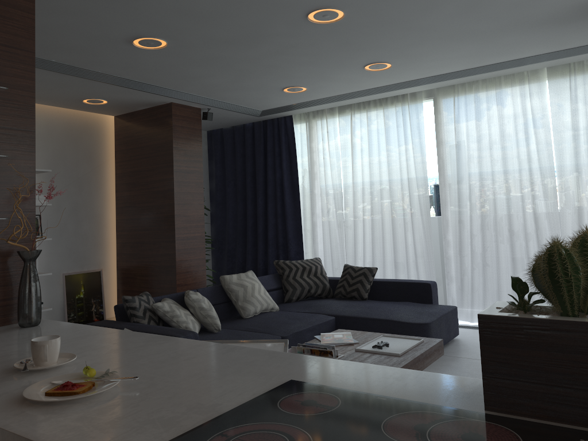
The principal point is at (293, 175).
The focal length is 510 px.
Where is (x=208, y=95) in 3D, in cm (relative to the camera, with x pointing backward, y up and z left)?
(-544, 86, 92)

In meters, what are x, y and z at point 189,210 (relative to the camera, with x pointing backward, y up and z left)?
(-5.76, -0.40, 1.18)

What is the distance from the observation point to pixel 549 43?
14.0ft

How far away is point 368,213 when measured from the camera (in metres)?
6.16

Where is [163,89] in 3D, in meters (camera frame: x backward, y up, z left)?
(-5.15, 0.87, 1.33)

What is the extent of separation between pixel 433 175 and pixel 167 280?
3207 millimetres

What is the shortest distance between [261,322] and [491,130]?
10.1 ft

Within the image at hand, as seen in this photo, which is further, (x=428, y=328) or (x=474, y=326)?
(x=474, y=326)

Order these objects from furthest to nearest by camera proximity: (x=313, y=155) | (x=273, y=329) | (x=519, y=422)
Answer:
(x=313, y=155) > (x=273, y=329) > (x=519, y=422)

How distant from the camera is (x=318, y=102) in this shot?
6.01 meters

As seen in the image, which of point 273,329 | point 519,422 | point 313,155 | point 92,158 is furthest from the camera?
point 313,155

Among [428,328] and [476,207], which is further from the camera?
[476,207]

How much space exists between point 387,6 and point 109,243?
4496mm

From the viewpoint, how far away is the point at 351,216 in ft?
20.6

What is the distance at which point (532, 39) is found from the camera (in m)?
4.14

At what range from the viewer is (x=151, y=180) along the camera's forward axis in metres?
5.82

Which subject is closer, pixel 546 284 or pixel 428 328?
pixel 546 284

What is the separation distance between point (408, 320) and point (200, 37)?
284 cm

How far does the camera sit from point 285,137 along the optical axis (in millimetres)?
6812

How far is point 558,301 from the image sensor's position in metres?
1.05

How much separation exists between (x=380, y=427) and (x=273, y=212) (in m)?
5.84

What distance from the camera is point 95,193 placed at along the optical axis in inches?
240

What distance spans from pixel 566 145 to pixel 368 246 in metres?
2.42
